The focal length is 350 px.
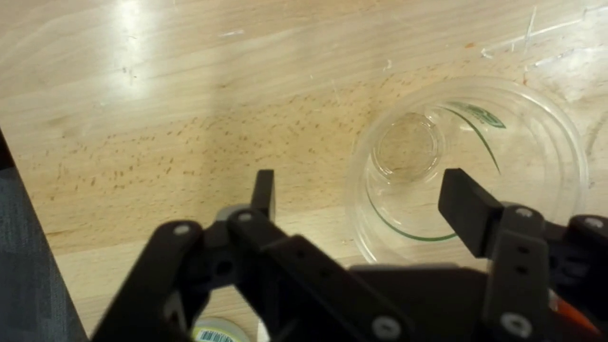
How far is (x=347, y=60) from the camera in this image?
0.236 m

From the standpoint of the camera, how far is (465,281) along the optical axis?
89 mm

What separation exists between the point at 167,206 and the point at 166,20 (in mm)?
136

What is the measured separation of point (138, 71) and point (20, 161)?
125mm

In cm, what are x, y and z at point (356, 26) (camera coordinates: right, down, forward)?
(3.4, -9.6, 23.1)

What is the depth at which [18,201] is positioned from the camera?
1.317 meters

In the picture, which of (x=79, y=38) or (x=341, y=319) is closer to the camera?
(x=341, y=319)

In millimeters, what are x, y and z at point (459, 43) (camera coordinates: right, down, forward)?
(101, -84, 227)

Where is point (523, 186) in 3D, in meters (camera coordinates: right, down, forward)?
(0.155, 0.010, 0.248)

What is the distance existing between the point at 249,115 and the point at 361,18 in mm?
100

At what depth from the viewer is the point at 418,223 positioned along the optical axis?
26.0 cm

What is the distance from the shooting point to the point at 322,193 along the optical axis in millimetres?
258

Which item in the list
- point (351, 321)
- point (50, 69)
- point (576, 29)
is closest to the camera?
point (351, 321)

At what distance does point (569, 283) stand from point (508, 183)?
155mm

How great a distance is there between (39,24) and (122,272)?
19.7 cm

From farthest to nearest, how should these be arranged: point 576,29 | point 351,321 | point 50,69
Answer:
point 50,69
point 576,29
point 351,321

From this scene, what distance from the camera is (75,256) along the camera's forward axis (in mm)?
289

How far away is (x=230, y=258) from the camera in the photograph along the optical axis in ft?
0.358

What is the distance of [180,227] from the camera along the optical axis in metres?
0.109

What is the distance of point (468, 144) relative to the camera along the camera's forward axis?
24.3 cm

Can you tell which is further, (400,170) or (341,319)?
(400,170)

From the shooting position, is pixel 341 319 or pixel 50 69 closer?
pixel 341 319

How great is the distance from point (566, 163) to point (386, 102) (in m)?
0.131
